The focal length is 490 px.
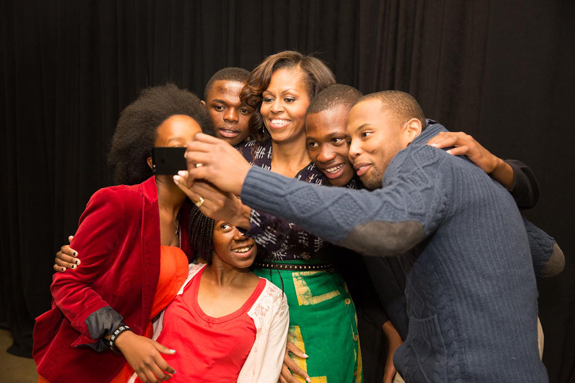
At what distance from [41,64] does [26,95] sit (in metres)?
0.31

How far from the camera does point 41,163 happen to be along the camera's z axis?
4.34 metres

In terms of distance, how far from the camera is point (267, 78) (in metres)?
1.99

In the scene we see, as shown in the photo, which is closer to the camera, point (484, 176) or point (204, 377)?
point (484, 176)

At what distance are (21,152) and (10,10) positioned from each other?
1237 mm

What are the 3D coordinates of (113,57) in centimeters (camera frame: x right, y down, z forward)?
(-138, -106, 386)

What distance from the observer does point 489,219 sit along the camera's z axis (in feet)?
3.72

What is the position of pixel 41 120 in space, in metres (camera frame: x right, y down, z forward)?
(-2.16, -0.63, 4.30)

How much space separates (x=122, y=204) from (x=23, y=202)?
3197 millimetres

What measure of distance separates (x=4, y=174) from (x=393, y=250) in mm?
4527

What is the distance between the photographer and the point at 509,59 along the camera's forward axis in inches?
92.5

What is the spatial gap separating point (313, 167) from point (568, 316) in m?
1.53

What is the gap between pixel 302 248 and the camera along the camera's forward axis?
6.05 ft

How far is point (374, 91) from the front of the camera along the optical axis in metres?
2.63

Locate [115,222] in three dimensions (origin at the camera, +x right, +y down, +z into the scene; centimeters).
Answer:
(-58, 11, 165)

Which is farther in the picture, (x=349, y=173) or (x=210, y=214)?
(x=349, y=173)

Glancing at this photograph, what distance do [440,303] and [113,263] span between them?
3.63 feet

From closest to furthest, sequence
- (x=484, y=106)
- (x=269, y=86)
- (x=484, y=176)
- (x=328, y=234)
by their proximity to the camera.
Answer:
1. (x=328, y=234)
2. (x=484, y=176)
3. (x=269, y=86)
4. (x=484, y=106)

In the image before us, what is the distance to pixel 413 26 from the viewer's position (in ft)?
8.30

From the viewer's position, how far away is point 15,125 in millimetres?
4363

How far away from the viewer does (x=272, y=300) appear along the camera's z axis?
1.76m

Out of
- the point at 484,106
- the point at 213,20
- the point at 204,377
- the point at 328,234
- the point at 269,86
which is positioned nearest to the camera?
the point at 328,234

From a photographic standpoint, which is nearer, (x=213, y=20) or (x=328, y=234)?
(x=328, y=234)
